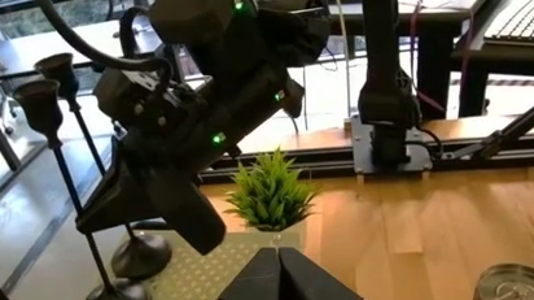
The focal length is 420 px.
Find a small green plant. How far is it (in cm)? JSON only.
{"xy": [271, 200], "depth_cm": 55.3}
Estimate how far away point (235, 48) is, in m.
0.31
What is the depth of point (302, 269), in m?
0.09
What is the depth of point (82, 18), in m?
3.65
